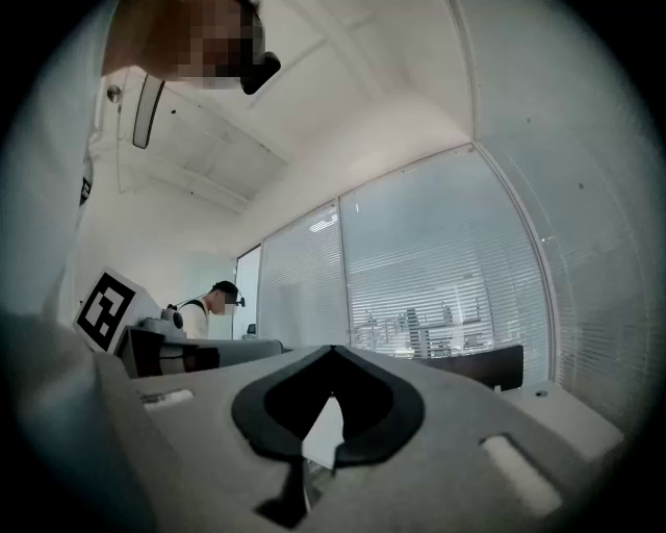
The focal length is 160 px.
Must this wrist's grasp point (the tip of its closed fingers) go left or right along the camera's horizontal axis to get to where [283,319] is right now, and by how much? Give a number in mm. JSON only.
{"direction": "left", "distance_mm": 458}

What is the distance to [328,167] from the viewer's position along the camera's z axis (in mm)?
1504

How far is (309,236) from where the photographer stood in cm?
140.5

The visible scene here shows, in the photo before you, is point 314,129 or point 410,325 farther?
point 314,129

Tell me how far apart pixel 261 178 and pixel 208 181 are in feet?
2.813

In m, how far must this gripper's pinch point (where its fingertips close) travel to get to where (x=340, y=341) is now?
1.031

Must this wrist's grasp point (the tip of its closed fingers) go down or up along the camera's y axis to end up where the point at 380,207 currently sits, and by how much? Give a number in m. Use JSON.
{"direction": "up", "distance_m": 0.467}

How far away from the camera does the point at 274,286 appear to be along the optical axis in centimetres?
152.8

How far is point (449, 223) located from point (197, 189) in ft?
10.079

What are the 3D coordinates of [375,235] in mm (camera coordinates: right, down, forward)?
(282, -199, 1055)

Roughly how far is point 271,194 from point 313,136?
100.0 cm

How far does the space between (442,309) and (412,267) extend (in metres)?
0.294

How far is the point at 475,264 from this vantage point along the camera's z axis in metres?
0.674

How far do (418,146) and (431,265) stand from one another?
98.3cm

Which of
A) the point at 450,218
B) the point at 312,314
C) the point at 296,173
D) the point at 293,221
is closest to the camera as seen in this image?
the point at 450,218

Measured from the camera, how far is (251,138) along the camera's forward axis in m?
1.659

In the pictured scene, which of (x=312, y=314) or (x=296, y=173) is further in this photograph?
(x=296, y=173)

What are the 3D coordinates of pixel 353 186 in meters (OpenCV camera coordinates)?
(0.163, -0.664, 1.256)

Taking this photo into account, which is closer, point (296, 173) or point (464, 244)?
point (464, 244)

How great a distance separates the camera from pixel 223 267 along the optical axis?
2.037m

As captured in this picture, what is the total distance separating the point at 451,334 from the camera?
66.8 centimetres

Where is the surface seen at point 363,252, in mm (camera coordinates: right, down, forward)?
(204, -85, 1076)

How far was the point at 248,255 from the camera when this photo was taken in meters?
2.030

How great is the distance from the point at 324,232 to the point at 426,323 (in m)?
1.006

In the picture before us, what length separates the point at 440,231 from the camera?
0.815 metres

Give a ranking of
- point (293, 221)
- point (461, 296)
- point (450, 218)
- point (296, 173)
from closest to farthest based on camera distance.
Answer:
point (461, 296)
point (450, 218)
point (293, 221)
point (296, 173)

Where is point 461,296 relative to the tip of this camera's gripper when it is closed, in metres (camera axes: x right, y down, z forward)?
(0.674, 0.112, 0.579)
